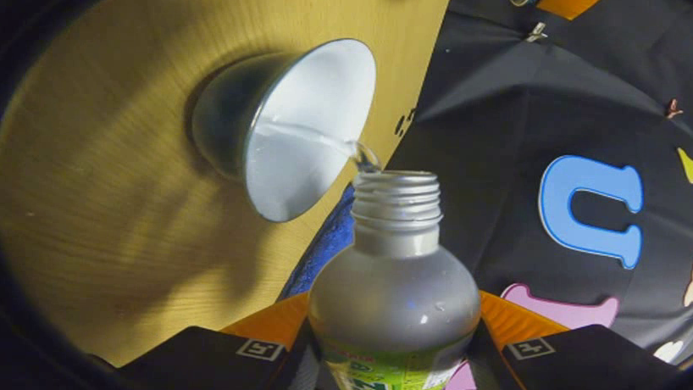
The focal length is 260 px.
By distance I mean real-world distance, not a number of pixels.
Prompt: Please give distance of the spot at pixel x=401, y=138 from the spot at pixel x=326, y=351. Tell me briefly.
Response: Somewhere around 57.7 cm.

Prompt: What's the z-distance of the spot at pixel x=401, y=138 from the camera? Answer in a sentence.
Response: It's 59.9 cm away.

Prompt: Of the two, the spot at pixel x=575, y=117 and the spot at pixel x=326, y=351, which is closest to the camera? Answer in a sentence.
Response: The nearer one is the spot at pixel x=326, y=351.

